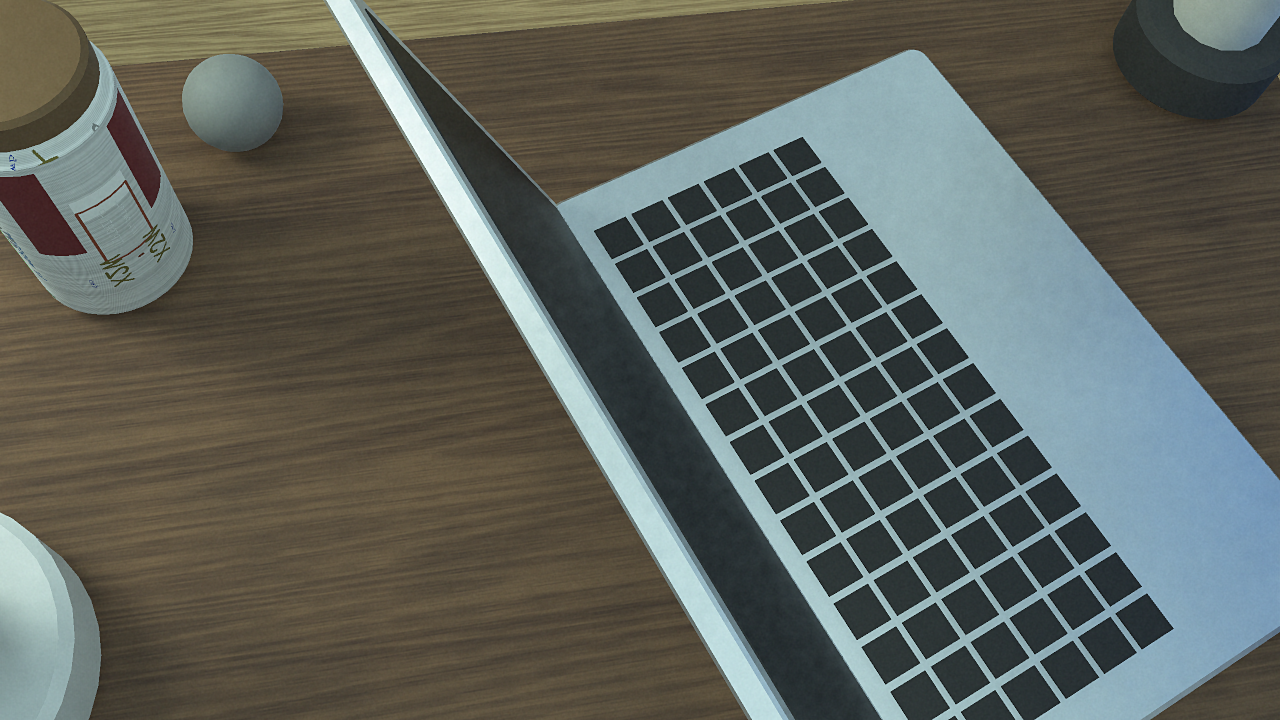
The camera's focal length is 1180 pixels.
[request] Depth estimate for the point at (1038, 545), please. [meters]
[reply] 0.471m.
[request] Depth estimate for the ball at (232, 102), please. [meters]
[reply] 0.509m.
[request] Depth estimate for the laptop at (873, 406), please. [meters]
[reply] 0.493m.
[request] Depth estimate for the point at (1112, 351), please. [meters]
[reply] 0.513m.
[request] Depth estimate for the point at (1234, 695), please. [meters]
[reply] 0.462m.
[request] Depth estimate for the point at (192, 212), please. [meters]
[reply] 0.528m.
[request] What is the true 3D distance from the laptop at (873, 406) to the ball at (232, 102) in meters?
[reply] 0.302m.
